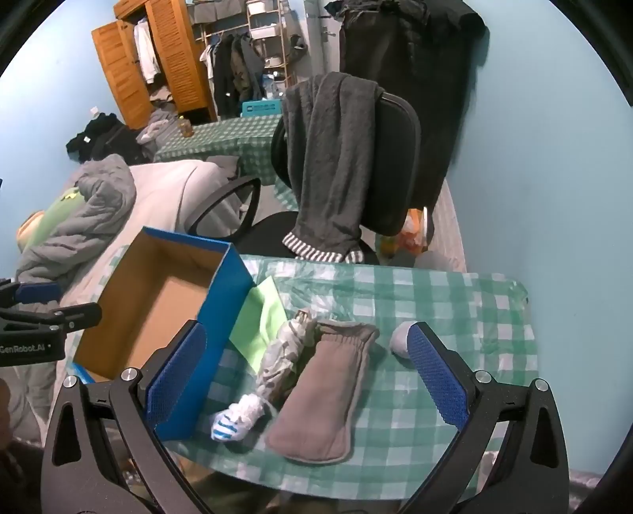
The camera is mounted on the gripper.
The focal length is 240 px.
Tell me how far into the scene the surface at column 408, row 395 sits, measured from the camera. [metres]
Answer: 0.291 m
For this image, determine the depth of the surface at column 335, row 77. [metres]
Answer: 0.489 m
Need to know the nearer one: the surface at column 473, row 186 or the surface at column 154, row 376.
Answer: The surface at column 154, row 376
